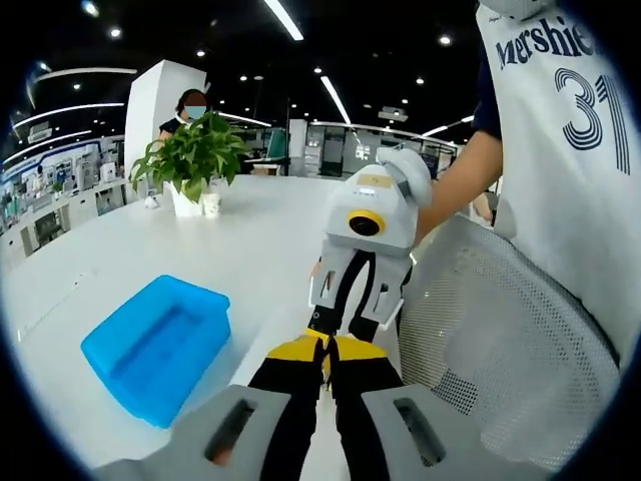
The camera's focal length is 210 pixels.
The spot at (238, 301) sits 279 mm from the camera.
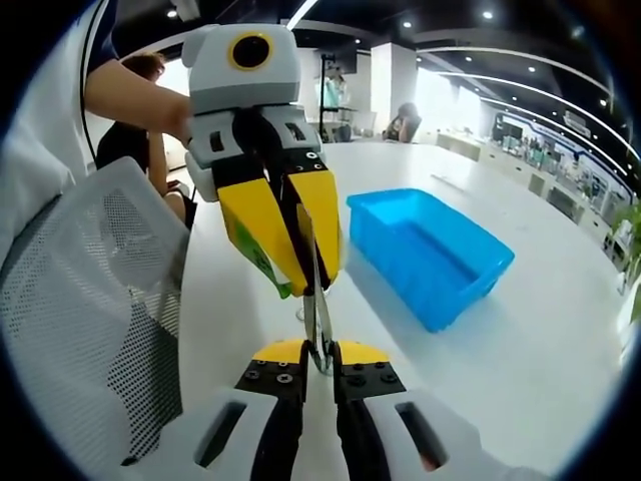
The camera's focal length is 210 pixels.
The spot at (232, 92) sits 100 mm from the camera.
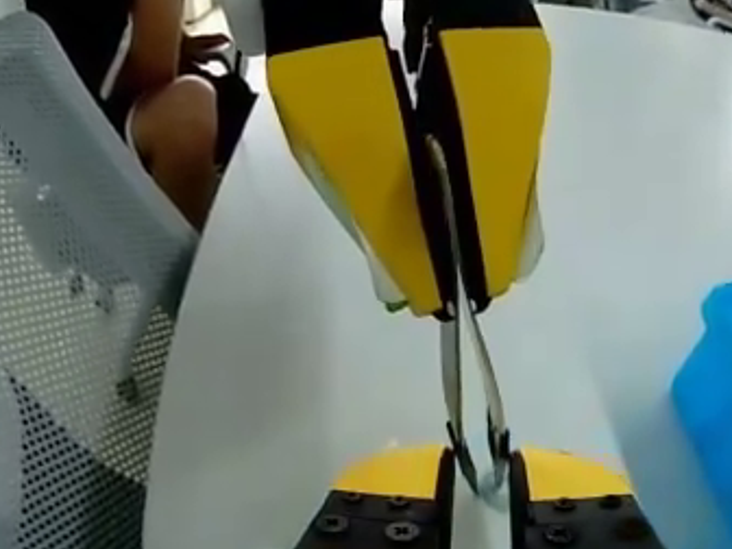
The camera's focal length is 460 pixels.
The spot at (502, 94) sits 70 mm from the camera.
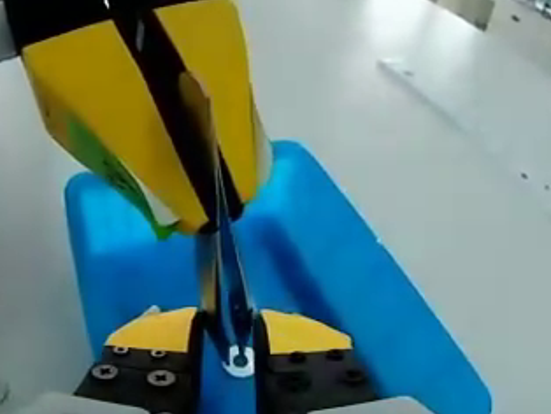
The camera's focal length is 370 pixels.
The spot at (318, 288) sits 191 mm from the camera.
